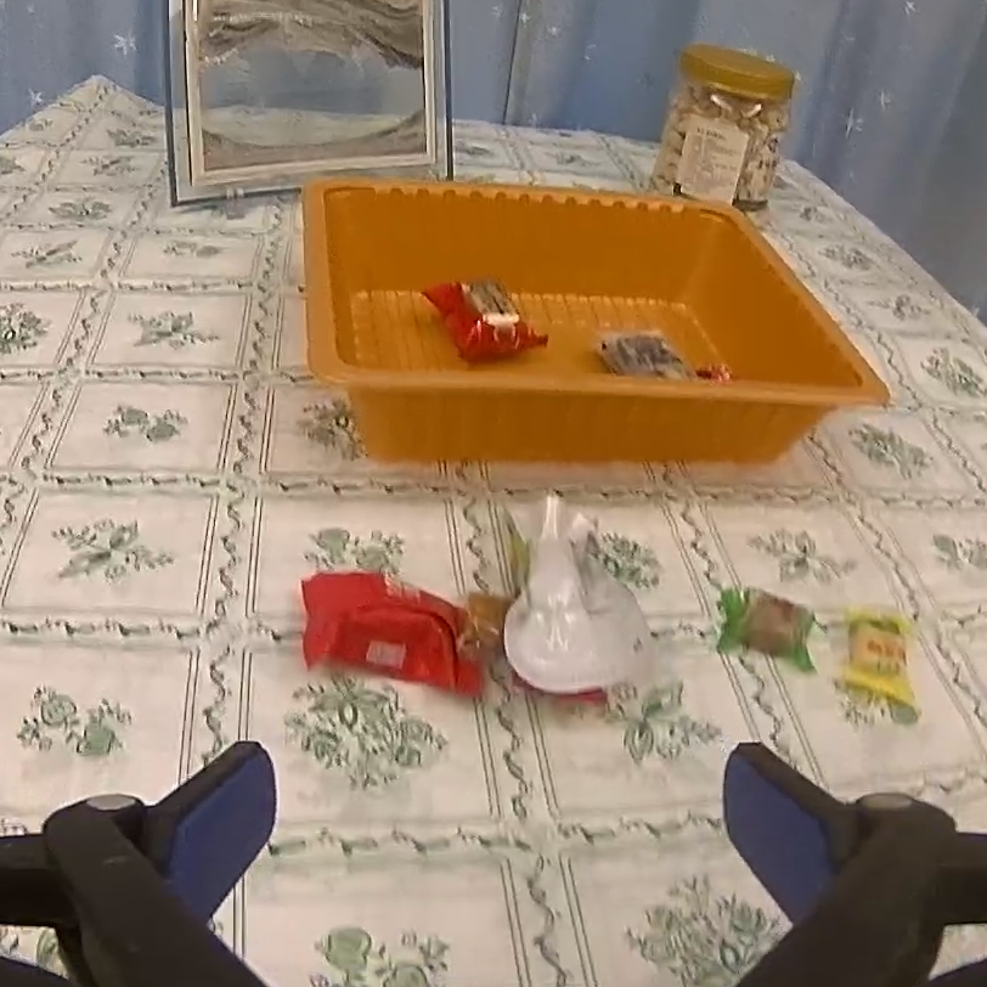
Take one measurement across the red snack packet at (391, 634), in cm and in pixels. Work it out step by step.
Actual size ≈ 3.1 cm
Edge pixels: (384, 673), (400, 585)
Size in pixels = √((400 − 384)² + (673 − 585)²) = 89 px
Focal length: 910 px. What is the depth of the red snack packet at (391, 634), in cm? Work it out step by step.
Distance = focal length × actual size ÷ size in pixels = 910 × 3.1 ÷ 89 = 31.7 cm
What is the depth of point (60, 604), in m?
0.314
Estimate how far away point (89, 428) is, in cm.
39.3
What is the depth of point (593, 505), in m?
0.407
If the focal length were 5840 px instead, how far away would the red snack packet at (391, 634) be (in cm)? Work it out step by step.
Distance = focal length × actual size ÷ size in pixels = 5840 × 3.1 ÷ 89 = 203.4 cm
